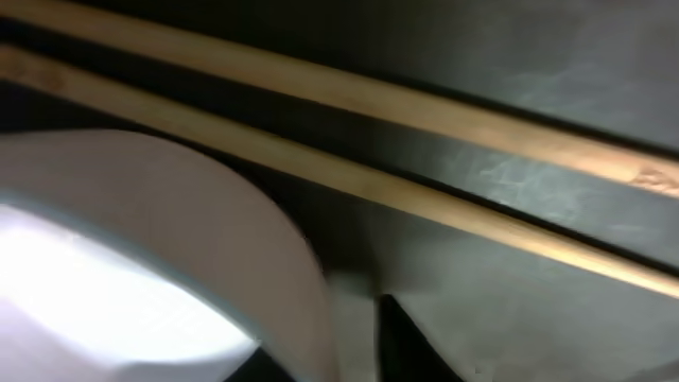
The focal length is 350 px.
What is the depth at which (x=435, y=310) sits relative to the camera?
0.104 metres

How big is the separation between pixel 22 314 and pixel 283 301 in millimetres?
107

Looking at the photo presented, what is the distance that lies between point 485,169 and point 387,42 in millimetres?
37

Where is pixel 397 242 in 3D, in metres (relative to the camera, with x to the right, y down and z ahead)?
(0.015, 0.014, 0.094)

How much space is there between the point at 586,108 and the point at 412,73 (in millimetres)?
39

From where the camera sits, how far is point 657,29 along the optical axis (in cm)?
6.6

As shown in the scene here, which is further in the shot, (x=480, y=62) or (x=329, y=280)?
(x=329, y=280)

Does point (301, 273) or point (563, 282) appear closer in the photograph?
point (301, 273)

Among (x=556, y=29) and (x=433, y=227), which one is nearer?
(x=556, y=29)

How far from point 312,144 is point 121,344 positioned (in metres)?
0.099

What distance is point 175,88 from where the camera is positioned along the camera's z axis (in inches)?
3.11

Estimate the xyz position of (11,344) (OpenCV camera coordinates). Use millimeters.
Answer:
(-110, 50, 113)

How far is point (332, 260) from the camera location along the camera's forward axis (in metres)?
0.098

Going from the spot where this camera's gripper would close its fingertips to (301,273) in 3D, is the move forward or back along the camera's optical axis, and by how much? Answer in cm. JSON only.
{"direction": "back", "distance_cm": 2.0}

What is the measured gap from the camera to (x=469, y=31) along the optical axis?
2.72 inches

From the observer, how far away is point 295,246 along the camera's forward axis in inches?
3.10

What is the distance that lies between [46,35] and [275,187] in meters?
0.060

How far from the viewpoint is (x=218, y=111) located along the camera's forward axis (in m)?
0.081

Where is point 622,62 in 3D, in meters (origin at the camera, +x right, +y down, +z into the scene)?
(0.057, -0.026, 0.069)

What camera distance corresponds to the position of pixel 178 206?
0.206 ft

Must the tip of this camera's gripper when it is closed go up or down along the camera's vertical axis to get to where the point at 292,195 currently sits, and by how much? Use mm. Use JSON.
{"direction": "up", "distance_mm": 33}

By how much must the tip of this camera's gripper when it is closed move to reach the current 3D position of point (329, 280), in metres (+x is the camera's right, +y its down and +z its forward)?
(-0.003, -0.007, 0.007)

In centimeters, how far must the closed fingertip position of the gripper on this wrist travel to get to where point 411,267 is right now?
2.4

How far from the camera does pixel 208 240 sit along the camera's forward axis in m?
0.062

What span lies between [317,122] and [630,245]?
3.41 inches
